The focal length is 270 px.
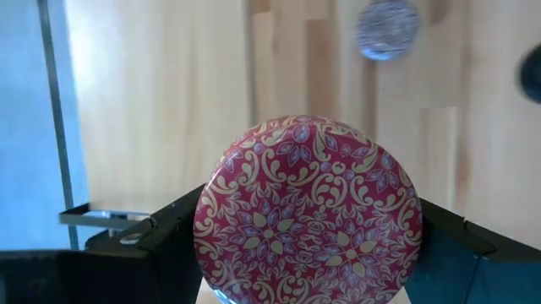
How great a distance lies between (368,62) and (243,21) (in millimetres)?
179

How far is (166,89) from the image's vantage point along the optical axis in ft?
0.812

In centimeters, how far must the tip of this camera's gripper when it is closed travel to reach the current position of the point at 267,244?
3.9

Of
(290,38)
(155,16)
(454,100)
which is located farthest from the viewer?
(290,38)

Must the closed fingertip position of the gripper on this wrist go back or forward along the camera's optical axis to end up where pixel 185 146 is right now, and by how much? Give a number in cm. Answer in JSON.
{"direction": "forward", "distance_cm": 13.9}

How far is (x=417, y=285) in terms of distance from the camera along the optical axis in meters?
0.082

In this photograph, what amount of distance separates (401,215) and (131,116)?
260 millimetres

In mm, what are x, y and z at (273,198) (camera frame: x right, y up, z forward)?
(0, -11, 70)

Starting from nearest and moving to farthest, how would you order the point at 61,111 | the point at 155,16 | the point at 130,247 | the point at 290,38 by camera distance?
the point at 130,247, the point at 155,16, the point at 290,38, the point at 61,111

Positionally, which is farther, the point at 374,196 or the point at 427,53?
the point at 427,53

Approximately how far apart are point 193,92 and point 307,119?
0.623 ft

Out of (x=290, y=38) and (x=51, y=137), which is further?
(x=51, y=137)

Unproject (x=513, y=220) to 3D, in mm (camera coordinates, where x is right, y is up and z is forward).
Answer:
(273, -75, 307)

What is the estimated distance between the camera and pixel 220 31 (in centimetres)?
22.7

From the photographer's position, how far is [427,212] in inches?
3.12

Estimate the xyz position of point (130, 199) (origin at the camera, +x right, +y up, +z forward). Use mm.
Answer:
(-142, -45, 274)

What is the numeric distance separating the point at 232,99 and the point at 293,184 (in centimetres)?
17.5

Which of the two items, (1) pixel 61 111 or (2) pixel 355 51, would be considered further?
(1) pixel 61 111

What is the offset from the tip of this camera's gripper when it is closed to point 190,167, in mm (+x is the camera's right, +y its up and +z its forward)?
(-84, 7, 140)

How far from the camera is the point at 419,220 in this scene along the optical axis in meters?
0.073

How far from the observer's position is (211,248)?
0.073 m

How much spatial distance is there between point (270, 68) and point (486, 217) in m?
0.318

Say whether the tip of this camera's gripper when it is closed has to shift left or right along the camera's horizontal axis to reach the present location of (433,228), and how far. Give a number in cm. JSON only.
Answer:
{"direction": "right", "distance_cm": 3.3}

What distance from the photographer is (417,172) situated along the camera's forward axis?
1.084ft

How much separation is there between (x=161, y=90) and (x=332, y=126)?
220 millimetres

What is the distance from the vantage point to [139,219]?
0.273m

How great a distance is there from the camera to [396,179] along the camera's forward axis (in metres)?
0.071
